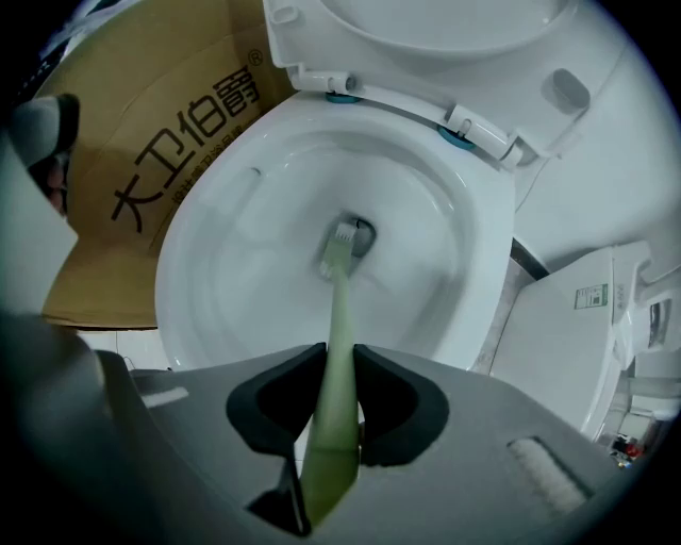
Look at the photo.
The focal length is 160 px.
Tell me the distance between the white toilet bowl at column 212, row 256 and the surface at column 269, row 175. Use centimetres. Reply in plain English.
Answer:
I'd say 14.8 cm.
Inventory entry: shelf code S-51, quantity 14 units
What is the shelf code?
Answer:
The shelf code is S-51.
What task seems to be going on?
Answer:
Cleaning a toilet
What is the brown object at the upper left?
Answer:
Box
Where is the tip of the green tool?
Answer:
Inside the toilet bowl
